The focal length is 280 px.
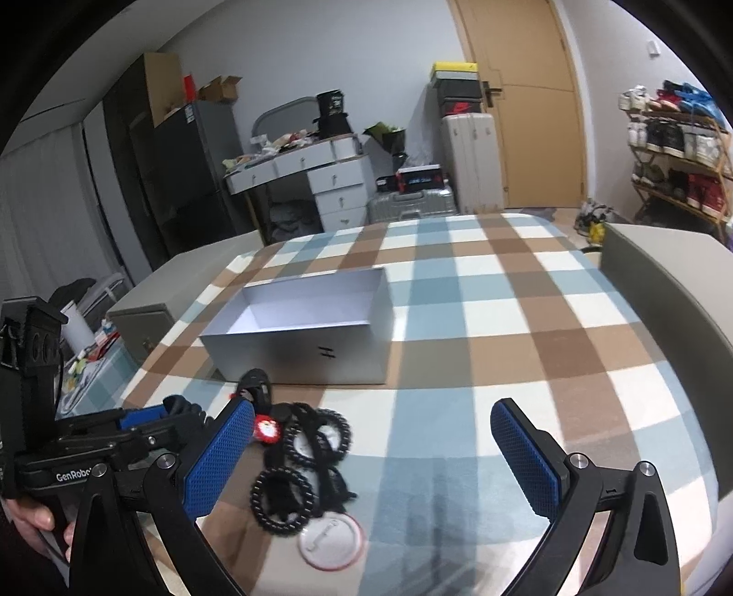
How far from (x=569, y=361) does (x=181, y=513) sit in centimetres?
27.3

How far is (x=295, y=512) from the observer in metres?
0.151

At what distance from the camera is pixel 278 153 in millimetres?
1537

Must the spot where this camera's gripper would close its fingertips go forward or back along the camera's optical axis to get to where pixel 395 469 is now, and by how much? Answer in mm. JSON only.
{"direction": "forward", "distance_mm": 42}

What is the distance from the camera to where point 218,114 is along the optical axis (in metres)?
1.515

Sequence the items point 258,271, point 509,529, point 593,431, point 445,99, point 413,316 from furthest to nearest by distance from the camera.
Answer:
point 445,99 > point 258,271 > point 413,316 > point 593,431 > point 509,529

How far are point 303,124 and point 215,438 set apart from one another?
7.327 ft

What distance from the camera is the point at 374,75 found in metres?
1.471

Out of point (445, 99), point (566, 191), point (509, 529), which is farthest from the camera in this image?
point (566, 191)

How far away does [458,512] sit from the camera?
0.136 meters

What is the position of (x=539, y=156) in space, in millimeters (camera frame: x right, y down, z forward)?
(1258, -1235, 1632)

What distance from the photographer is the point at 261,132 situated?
1735mm

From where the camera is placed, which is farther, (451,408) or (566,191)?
(566,191)

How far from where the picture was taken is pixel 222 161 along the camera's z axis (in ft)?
5.407

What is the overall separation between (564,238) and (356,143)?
157.6 cm

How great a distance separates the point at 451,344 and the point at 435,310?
61 mm

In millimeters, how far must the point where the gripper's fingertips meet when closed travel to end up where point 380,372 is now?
101

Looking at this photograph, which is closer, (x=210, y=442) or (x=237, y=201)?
(x=210, y=442)

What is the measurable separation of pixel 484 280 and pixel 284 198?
2.158 metres

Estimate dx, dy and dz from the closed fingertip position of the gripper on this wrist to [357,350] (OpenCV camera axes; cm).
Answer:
(-1.5, -1.1, 9.0)

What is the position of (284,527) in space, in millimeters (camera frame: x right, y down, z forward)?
(-57, 133, 137)

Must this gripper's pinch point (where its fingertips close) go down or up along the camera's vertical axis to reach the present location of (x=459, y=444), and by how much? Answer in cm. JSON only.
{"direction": "down", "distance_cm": 5.1}

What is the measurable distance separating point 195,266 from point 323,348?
0.546 m

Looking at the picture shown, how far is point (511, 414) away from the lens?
0.092 meters

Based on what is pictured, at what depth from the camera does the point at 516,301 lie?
0.292m

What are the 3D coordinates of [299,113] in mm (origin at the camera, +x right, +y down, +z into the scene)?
(-556, -1518, 1636)

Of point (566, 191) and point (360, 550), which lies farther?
point (566, 191)
